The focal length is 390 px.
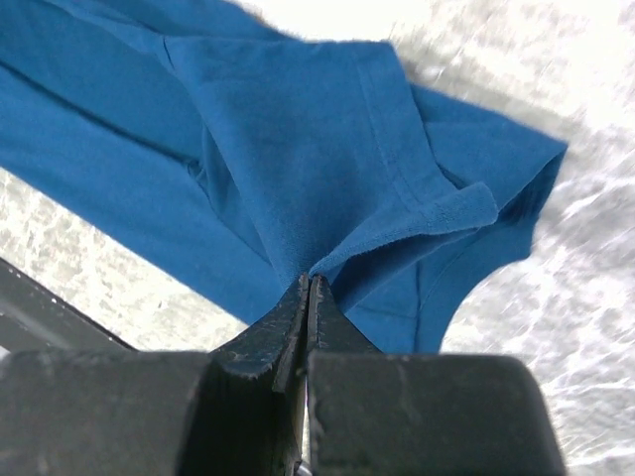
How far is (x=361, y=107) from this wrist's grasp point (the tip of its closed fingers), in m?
0.143

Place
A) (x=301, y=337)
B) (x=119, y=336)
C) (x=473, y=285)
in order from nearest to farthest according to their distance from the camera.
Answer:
1. (x=301, y=337)
2. (x=473, y=285)
3. (x=119, y=336)

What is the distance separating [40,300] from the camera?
0.428 metres

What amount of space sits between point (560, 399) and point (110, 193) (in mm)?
399

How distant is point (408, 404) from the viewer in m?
0.031

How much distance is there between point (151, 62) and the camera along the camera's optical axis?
0.964 ft

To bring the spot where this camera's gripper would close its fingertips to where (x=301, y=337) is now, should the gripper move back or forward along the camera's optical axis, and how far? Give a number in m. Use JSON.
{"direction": "back", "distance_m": 0.055}

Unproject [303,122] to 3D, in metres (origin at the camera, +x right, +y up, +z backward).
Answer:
(-0.014, 0.072, -0.245)

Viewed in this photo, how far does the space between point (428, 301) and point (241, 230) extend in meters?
0.152

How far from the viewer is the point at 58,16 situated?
0.307m

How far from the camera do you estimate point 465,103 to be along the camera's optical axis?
23.5 centimetres

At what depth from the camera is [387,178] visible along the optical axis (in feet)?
0.799

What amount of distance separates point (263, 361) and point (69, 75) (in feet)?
1.170

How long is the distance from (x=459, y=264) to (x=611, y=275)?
3.62 inches

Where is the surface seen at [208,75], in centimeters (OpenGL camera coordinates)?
(-7.2, 9.9, -24.0)

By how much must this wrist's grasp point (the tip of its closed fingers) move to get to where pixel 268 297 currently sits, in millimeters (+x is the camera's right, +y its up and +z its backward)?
(-42, -33, -174)

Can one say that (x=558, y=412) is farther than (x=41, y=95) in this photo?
No

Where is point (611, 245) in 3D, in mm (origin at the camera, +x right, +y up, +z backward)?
(178, -6, -239)

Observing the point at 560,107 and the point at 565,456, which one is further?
the point at 565,456

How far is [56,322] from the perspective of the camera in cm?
43.0

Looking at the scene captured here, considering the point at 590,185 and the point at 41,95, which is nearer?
the point at 590,185

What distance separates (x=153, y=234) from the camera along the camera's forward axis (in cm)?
34.1

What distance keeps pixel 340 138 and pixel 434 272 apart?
0.114 m

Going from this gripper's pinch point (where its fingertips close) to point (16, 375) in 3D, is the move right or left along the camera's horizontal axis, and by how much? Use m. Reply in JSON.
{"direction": "left", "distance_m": 0.021}

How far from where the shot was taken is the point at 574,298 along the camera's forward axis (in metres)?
0.256

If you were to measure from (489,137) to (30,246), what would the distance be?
45.3cm

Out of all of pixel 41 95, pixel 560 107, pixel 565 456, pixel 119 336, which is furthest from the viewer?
pixel 119 336
